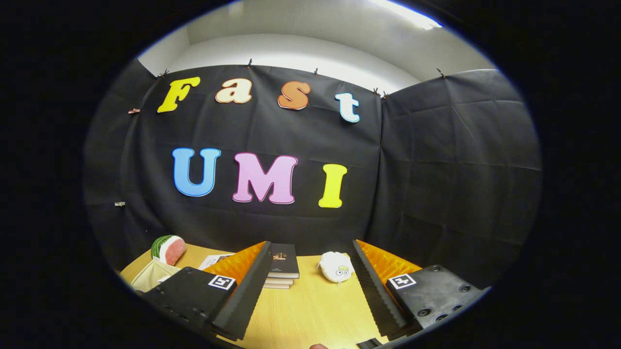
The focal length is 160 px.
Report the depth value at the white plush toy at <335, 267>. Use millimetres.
578 mm
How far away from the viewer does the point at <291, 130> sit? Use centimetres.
90.0 cm
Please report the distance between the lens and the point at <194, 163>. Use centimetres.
72.5 cm
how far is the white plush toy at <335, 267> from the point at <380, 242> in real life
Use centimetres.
61.8 cm
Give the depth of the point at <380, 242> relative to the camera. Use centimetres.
103.9 cm
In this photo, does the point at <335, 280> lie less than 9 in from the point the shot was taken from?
nope
